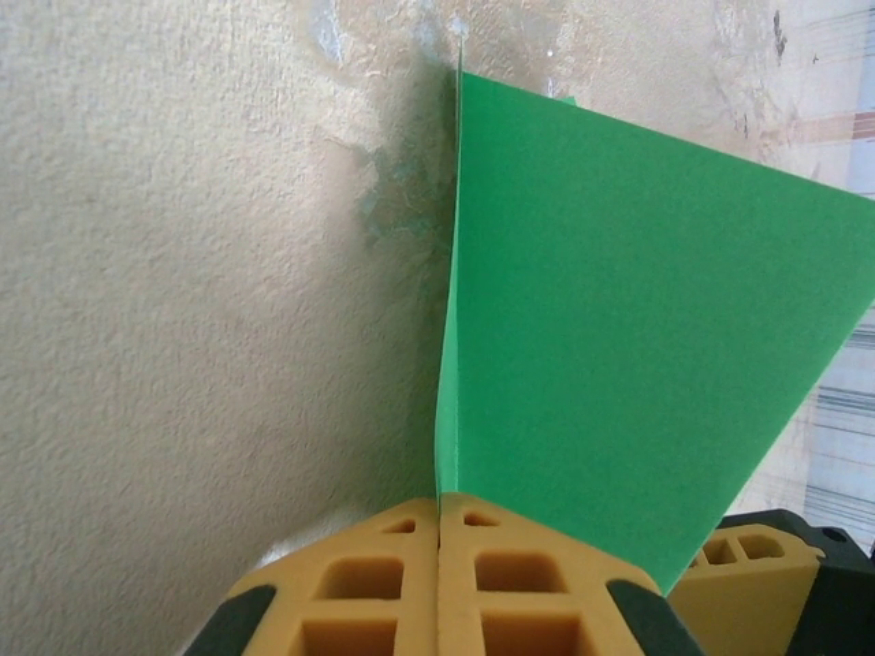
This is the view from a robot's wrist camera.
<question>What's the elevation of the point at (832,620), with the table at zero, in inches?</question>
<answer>It's 2.7 in up.</answer>
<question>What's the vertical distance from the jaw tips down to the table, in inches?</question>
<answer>The drop is 0.8 in.</answer>
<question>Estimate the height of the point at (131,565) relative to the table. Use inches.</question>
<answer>Its height is 0.0 in.</answer>
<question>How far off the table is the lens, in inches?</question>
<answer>The camera is at 3.1 in.</answer>
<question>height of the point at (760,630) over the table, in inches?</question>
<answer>Its height is 2.1 in.</answer>
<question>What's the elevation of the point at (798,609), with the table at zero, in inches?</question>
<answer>It's 2.4 in up.</answer>
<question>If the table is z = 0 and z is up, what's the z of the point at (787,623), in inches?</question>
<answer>It's 2.3 in up.</answer>
